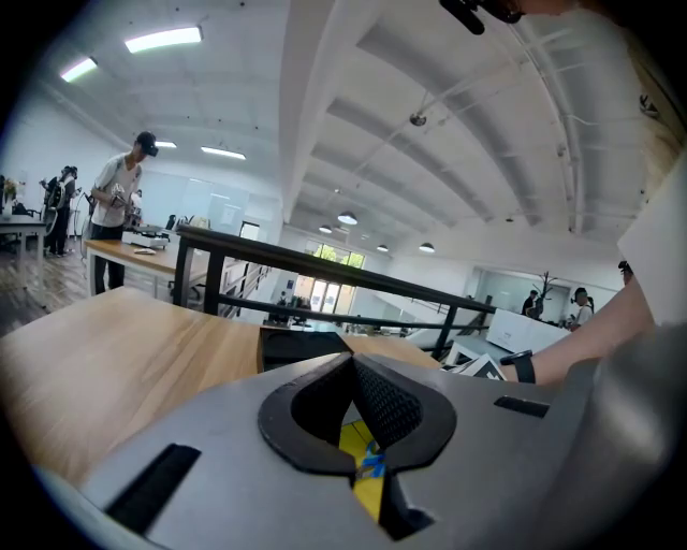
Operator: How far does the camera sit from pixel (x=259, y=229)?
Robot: approximately 4.89 metres
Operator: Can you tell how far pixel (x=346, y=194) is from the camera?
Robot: approximately 5.17 metres
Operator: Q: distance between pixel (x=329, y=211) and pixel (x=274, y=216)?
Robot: approximately 2.14 metres
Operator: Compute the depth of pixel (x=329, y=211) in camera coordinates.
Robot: approximately 6.08 metres
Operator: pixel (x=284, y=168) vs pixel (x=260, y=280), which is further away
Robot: pixel (x=260, y=280)
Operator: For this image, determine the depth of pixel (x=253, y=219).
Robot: approximately 4.78 metres
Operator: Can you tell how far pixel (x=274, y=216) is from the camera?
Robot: approximately 4.91 metres
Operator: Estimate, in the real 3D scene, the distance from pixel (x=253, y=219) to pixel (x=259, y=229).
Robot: approximately 0.37 metres
